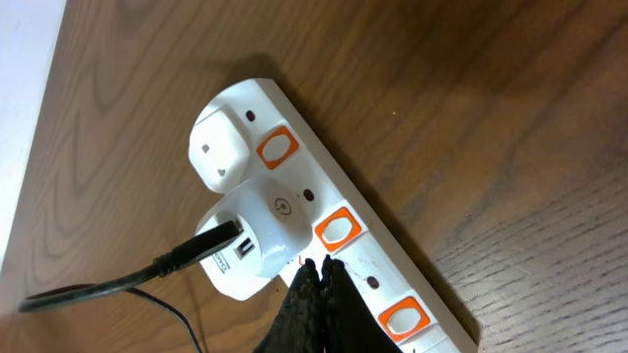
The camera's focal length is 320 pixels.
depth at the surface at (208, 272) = 17.1 cm
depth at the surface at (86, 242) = 39.2 cm
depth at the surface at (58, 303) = 12.4 cm
